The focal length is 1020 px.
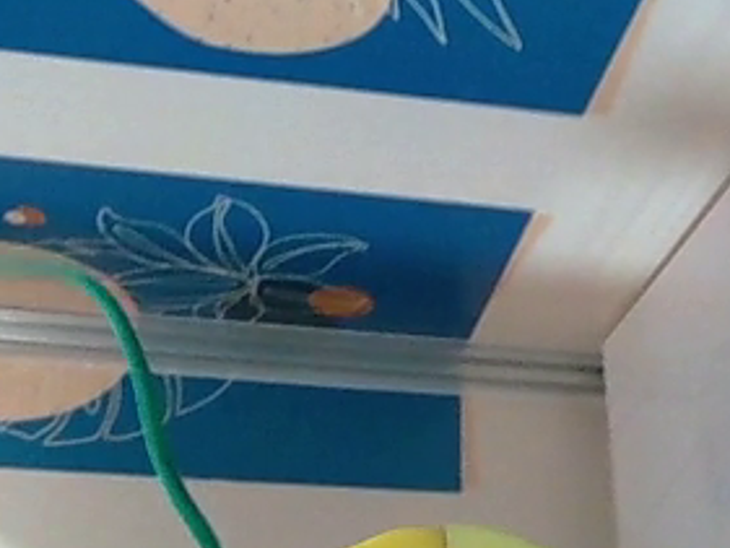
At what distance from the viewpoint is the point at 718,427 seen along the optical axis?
72.6cm

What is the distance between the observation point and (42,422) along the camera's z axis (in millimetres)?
969

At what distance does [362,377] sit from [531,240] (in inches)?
10.37

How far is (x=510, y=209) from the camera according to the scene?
2.607 ft

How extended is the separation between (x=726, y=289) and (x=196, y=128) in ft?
1.305

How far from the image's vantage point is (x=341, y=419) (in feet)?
3.285

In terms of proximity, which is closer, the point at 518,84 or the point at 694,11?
the point at 694,11

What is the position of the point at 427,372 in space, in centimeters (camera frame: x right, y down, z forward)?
(6.3, 9.7, 102.1)

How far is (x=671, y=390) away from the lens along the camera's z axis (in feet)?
2.689

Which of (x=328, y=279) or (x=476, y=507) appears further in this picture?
(x=476, y=507)

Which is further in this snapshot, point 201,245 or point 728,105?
point 201,245

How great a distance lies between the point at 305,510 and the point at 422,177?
363 millimetres

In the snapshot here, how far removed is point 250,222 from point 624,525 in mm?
421

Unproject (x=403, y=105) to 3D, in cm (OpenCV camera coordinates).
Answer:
(2.7, -11.4, 68.5)

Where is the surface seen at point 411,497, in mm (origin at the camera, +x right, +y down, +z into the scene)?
(45, 209, 974)

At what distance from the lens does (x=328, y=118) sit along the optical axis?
701 millimetres

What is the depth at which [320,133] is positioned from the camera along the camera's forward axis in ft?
2.352

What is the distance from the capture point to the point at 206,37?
63.2 centimetres

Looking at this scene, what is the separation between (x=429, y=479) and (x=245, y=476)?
17.3 centimetres

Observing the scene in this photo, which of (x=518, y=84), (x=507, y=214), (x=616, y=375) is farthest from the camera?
(x=616, y=375)

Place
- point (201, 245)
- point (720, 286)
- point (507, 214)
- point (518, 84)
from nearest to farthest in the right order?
point (518, 84), point (720, 286), point (507, 214), point (201, 245)

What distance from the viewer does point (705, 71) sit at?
635 millimetres

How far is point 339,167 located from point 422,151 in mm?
65
